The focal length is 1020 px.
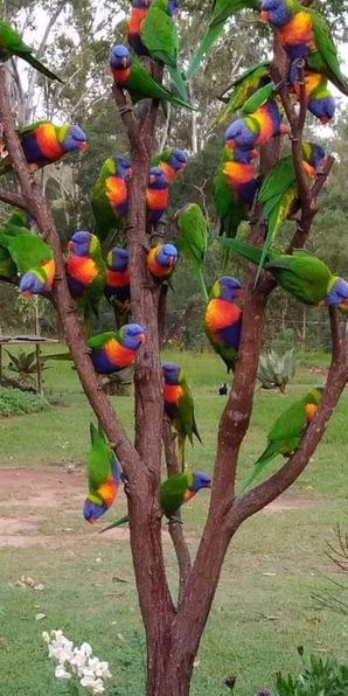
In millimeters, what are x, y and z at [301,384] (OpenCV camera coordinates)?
(1603, 462, 12812)

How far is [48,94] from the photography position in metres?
23.6

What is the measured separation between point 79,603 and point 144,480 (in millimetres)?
2805

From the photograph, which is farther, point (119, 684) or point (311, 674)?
point (119, 684)

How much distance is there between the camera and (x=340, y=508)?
6.74 m

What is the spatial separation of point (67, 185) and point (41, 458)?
18.9 m

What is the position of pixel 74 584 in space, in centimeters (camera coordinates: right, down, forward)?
(-50, 118, 504)

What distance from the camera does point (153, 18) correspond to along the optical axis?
1.96 meters

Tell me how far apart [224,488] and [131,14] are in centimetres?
96

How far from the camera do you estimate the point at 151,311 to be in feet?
6.92

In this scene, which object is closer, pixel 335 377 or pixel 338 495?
pixel 335 377

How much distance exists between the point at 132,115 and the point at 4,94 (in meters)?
0.26

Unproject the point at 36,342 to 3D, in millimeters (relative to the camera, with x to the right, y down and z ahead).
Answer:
(-1567, -58, 11693)

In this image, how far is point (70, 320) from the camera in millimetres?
2043

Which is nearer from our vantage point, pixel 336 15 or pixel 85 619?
pixel 85 619

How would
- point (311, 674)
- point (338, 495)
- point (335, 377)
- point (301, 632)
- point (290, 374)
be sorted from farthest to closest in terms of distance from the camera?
1. point (290, 374)
2. point (338, 495)
3. point (301, 632)
4. point (311, 674)
5. point (335, 377)

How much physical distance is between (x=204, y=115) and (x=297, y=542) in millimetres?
19908

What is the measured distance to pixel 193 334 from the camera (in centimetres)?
1739

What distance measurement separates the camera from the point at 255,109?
1.82 meters

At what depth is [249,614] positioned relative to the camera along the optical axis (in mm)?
4562

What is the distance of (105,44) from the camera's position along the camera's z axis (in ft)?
69.4

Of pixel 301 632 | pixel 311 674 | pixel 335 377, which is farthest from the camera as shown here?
pixel 301 632

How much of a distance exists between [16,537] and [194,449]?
2744 mm
